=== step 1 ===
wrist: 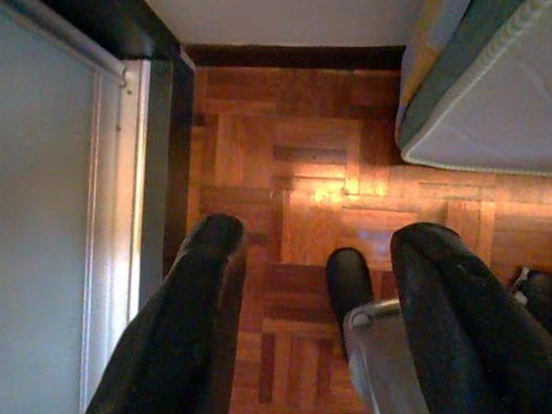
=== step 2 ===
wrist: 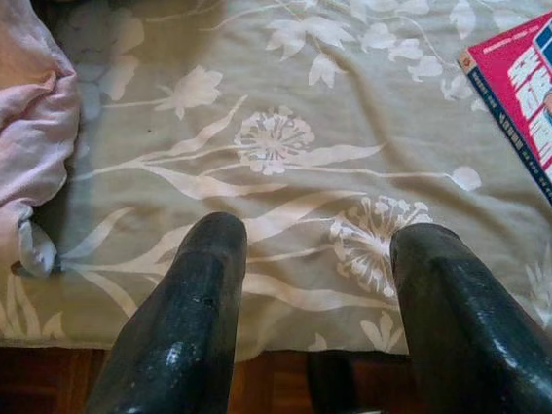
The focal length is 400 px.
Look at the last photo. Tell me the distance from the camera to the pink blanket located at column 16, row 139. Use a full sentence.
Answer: The pink blanket located at column 16, row 139 is at a depth of 10.1 in.
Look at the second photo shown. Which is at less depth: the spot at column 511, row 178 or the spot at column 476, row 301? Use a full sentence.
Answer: Of the two, the spot at column 511, row 178 and the spot at column 476, row 301, the one nearest the camera is the spot at column 476, row 301.
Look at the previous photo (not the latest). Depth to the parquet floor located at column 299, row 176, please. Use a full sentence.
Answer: The distance from the camera to the parquet floor located at column 299, row 176 is 26.4 in.
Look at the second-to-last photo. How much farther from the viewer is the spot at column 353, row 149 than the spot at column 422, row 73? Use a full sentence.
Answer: Subtracting the depth of the spot at column 422, row 73 from that of the spot at column 353, row 149 gives 11.3 in.
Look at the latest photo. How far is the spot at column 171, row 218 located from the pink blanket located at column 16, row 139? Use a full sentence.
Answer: Between the spot at column 171, row 218 and the pink blanket located at column 16, row 139, the distance is 4.3 in.
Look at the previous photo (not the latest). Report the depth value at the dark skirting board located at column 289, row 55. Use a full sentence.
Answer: Seen from the camera, the dark skirting board located at column 289, row 55 lies at a depth of 25.3 in.
